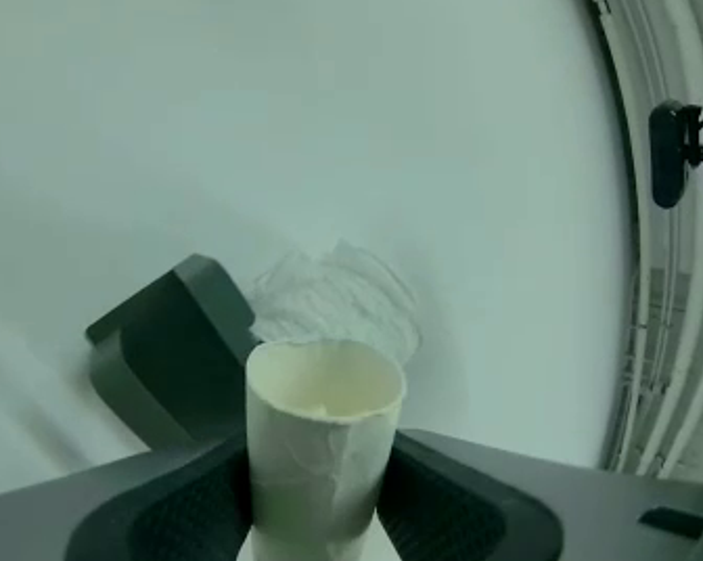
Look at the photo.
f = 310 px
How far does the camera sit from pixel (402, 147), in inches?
13.0 inches

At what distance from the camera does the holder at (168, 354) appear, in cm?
19.7 centimetres

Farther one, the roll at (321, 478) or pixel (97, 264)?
pixel (97, 264)

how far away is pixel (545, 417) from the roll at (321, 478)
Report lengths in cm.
85.4 centimetres

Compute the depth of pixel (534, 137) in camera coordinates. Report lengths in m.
0.524 metres

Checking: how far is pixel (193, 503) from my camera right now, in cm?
5.4 centimetres

